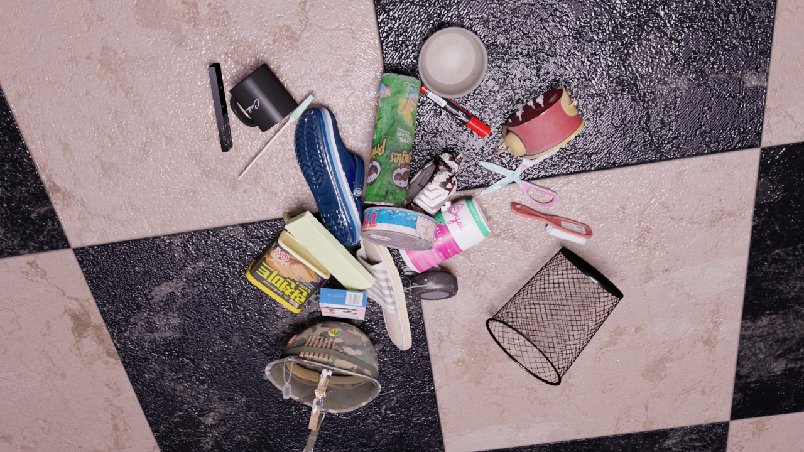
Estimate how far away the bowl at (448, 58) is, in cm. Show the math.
Opposite edges: (452, 26), (452, 98)
True size across the view ≈ 12.2 cm
Apparent size = 98 - 26 = 72 px
Focal length ≈ 580 px
Depth = focal length * true size / apparent size = 580 * 12.2 / 72 = 98.3 cm
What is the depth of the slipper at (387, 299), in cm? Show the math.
Opposite edges: (367, 240), (404, 350)
True size across the view ≈ 22.9 cm
Apparent size = sqrt((404 - 367)^2 + (350 - 240)^2) = 116 px
Depth = focal length * true size / apparent size = 580 * 22.9 / 116 = 114.5 cm
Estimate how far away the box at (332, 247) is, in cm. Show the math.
Opposite edges: (287, 212), (364, 289)
True size across the view ≈ 20.4 cm
Apparent size = sqrt((364 - 287)^2 + (289 - 212)^2) = 109 px
Depth = focal length * true size / apparent size = 580 * 20.4 / 109 = 108.6 cm
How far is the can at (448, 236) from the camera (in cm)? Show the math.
Opposite edges: (401, 257), (483, 214)
True size across the view ≈ 17.4 cm
Apparent size = sqrt((483 - 401)^2 + (257 - 214)^2) = 93 px
Depth = focal length * true size / apparent size = 580 * 17.4 / 93 = 108.5 cm
